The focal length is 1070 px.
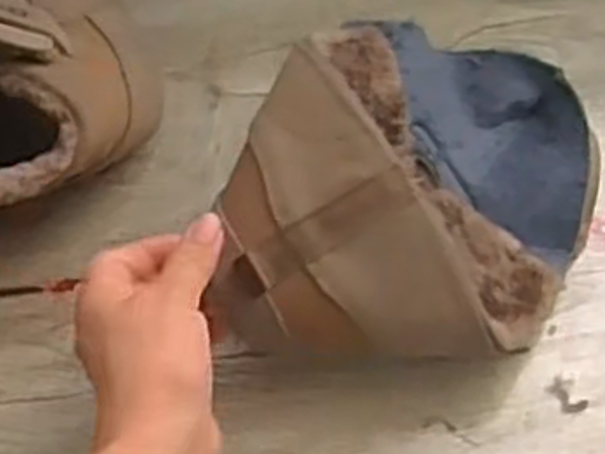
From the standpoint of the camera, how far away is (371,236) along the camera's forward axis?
1.702ft

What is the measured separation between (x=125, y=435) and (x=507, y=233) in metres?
0.257

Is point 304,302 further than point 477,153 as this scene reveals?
No

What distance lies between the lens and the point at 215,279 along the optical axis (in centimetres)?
50.9

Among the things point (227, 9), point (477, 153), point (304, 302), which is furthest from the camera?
point (227, 9)

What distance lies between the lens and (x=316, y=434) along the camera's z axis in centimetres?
54.7

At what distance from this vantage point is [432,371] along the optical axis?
56.2cm

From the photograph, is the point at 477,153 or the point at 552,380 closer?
the point at 552,380

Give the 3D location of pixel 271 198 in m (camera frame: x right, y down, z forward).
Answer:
(-0.015, -0.014, 0.522)

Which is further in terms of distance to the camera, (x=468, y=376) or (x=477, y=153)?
(x=477, y=153)

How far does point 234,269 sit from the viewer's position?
50.9 centimetres

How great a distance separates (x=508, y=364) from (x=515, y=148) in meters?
0.141

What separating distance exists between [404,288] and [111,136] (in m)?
0.179

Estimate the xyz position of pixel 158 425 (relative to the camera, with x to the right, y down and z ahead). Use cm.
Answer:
(-5.5, 7.5, 42.5)

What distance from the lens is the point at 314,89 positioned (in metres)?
0.533

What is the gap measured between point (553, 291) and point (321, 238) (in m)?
0.143

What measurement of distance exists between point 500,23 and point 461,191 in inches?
6.84

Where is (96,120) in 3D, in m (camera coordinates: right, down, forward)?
(-0.106, -0.055, 0.555)

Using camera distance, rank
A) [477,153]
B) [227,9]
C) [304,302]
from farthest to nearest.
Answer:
[227,9] > [477,153] > [304,302]

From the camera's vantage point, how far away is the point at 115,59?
23.89 inches

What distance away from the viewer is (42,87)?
0.552 meters

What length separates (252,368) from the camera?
1.864 ft

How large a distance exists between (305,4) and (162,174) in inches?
6.92
